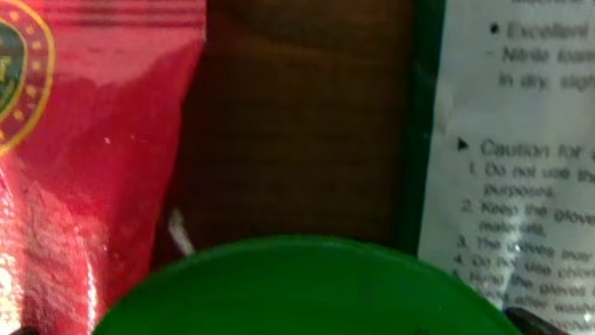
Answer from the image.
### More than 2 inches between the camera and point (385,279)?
yes

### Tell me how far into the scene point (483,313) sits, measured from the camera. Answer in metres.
Looks like 0.076 metres.

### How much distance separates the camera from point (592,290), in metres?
Somewhere near 0.090 metres.

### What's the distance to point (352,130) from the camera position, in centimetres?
Its depth is about 9.3 centimetres.

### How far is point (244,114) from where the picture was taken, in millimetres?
I'd say 94 millimetres.

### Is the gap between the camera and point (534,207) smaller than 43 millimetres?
no

